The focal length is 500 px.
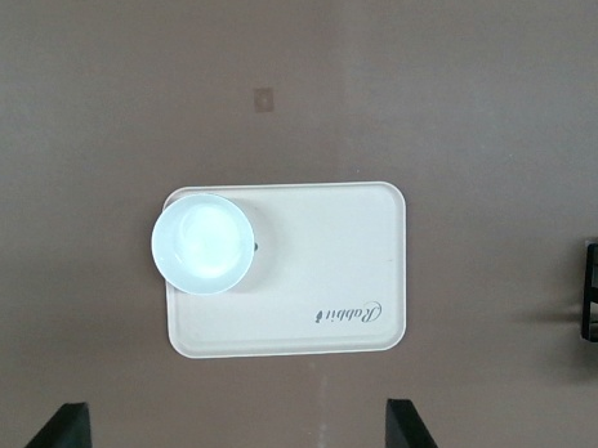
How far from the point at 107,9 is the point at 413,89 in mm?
390

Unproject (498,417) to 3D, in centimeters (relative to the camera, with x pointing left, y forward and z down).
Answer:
(-26.9, 68.8, 26.3)

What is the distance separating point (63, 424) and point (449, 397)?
0.634 m

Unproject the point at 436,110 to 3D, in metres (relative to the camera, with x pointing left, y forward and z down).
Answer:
(-0.173, 0.641, -0.145)

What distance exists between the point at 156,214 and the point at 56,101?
185mm

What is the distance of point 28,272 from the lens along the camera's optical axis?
612 millimetres

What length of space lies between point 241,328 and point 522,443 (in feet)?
1.365

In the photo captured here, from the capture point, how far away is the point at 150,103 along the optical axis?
23.91 inches

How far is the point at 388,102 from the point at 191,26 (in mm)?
262

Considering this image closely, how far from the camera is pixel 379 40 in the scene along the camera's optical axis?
2.054ft

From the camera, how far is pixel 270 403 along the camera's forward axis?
65.7cm

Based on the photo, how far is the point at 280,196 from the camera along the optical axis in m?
0.632

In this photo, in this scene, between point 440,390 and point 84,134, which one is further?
point 440,390

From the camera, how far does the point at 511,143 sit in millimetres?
655

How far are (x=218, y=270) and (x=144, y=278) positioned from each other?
0.098 m

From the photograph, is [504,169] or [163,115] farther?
[504,169]

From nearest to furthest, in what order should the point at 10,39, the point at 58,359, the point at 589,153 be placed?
the point at 10,39
the point at 58,359
the point at 589,153

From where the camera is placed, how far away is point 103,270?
62.1 centimetres

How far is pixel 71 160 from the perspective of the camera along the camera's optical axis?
0.605 m

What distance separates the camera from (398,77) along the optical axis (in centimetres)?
63.3

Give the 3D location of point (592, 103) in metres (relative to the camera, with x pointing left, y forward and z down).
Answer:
(-0.377, 0.660, -0.156)

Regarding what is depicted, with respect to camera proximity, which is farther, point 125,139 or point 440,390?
point 440,390

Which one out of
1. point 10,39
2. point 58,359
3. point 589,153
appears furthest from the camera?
point 589,153
